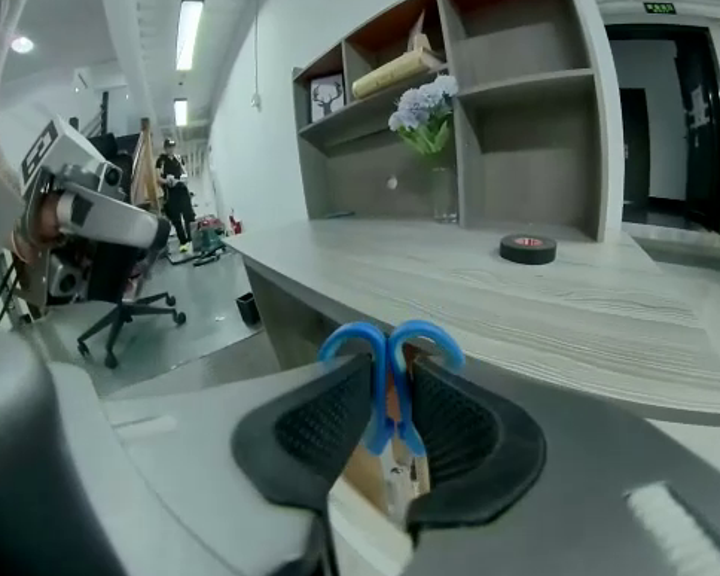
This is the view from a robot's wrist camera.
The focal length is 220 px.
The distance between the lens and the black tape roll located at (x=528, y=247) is 22 cm.
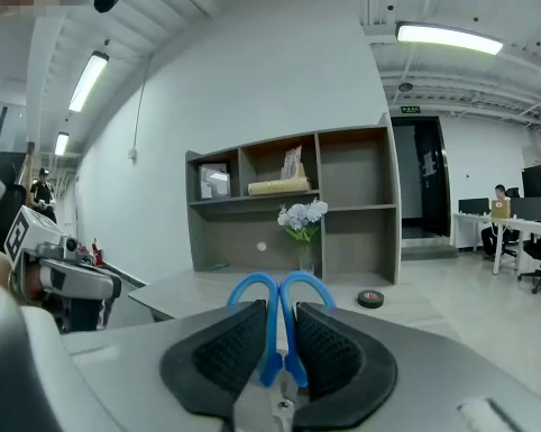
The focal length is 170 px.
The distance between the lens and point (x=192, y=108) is 100 cm.
